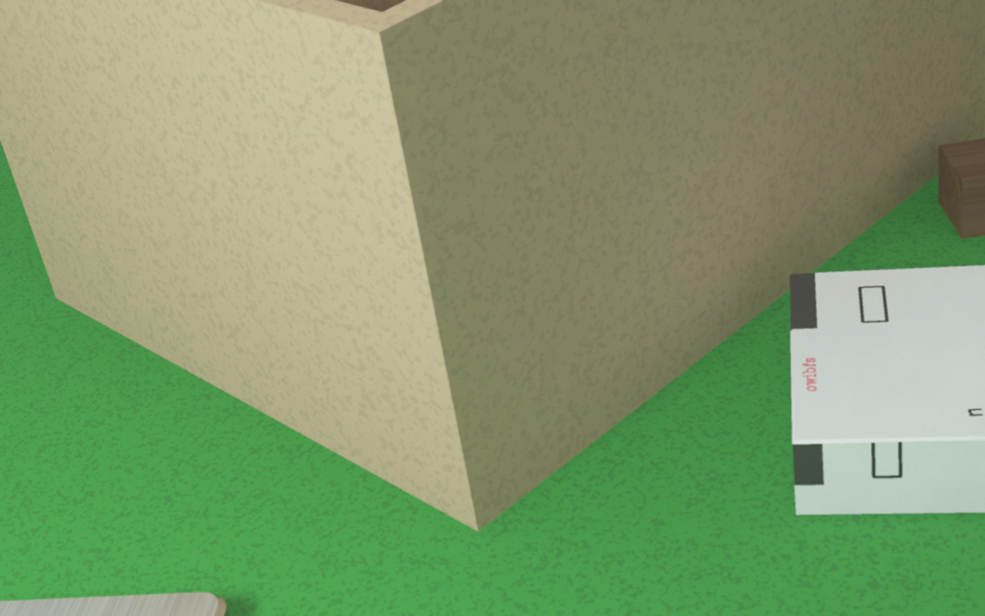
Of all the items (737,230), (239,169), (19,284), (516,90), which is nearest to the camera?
(516,90)

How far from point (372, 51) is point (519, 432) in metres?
0.141

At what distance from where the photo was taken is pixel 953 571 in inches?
17.29

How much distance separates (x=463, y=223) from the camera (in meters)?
0.439

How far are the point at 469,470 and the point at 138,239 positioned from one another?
17.2 cm

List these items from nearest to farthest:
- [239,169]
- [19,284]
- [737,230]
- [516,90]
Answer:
[516,90]
[239,169]
[737,230]
[19,284]

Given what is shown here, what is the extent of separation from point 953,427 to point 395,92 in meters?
0.190

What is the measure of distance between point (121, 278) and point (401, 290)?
0.186 meters

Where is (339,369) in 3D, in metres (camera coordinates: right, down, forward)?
(-0.050, 0.020, 0.500)

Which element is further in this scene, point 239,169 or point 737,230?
point 737,230

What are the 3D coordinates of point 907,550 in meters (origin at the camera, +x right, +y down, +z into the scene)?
(0.122, 0.071, 0.449)

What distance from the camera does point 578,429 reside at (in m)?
0.507

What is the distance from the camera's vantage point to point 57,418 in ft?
1.888

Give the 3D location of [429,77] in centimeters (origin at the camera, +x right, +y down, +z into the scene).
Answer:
(-1.7, -6.2, 41.2)

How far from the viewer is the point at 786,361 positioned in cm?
53.8

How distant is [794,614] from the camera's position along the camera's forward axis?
434 millimetres

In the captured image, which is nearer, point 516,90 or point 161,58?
point 516,90

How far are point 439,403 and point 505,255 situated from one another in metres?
0.050

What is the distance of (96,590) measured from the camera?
0.488 meters

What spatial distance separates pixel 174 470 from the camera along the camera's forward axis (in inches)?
21.12

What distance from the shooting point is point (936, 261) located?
577 mm

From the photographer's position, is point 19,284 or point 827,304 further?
point 19,284

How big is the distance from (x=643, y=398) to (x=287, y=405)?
12.6 centimetres
